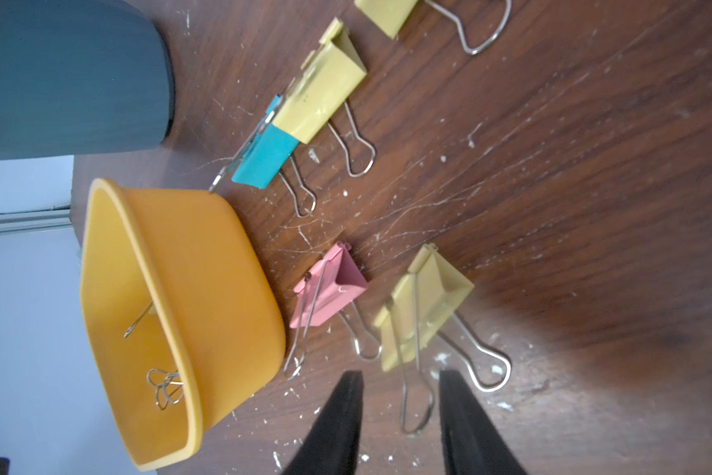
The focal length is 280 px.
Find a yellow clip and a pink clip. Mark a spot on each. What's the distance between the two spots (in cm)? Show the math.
Yellow clip: pixel (333, 68), depth ≈ 12.4 cm
Pink clip: pixel (344, 283), depth ≈ 14.2 cm
Difference across the image ≈ 9.4 cm
Depth difference = 14.2 - 12.4 = 1.8 cm
Total distance = sqrt(difference across the image^2 + depth difference^2) = sqrt(9.4^2 + 1.8^2) = 9.6 cm
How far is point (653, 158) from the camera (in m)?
0.08
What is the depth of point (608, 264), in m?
0.09
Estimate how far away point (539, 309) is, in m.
0.10
